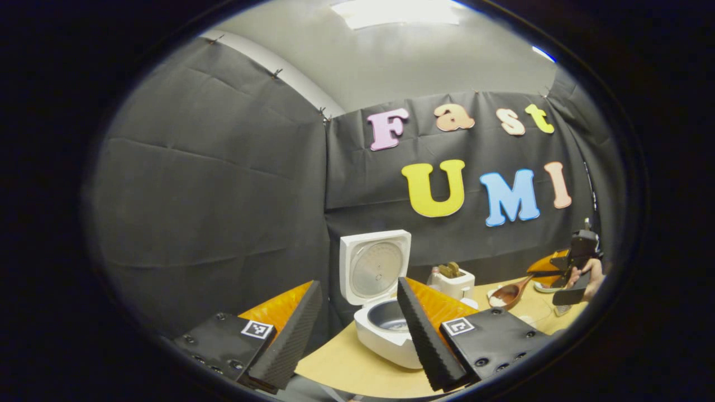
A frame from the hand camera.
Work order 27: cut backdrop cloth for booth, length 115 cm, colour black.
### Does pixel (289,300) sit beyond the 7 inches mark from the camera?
No

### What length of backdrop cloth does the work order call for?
115 cm

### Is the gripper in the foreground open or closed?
The gripper is open, with a wide gap between its two fingers.

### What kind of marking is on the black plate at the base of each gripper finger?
Each one has a square black-and-white printed marker on it.

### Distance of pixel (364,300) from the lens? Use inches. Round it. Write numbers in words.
Twenty inches

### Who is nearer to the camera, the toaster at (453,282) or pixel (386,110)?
The toaster at (453,282)

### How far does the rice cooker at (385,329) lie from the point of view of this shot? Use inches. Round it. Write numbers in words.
Fourteen inches

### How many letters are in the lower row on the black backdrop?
There are three letters in the lower row.

